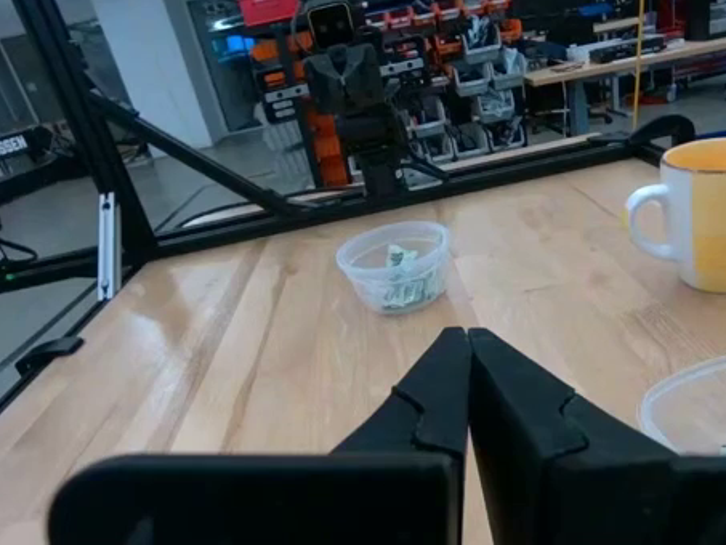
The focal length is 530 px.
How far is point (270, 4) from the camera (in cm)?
250.9
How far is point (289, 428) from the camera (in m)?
0.36
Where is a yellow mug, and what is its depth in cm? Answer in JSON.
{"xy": [725, 193], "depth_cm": 35.5}
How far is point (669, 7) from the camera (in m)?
2.69
